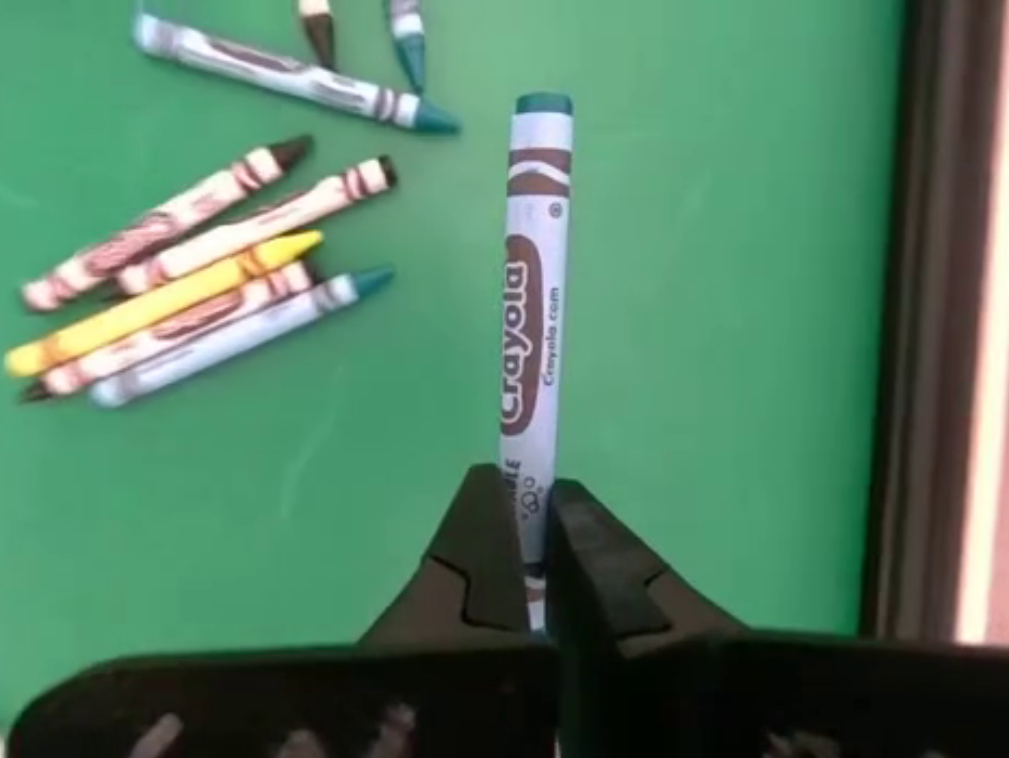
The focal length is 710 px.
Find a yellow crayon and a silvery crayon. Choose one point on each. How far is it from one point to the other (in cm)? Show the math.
Yellow crayon: pixel (115, 323), depth: about 19.5 cm
Silvery crayon: pixel (544, 120), depth: about 9.8 cm
Difference across the image: about 10.9 cm
Depth difference = 19.5 - 9.8 = 9.7 cm
Distance = sqrt(difference across the image^2 + depth difference^2) = sqrt(10.9^2 + 9.7^2) = 14.6 cm
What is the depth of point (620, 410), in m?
0.201
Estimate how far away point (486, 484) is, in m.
0.098
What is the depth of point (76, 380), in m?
0.196
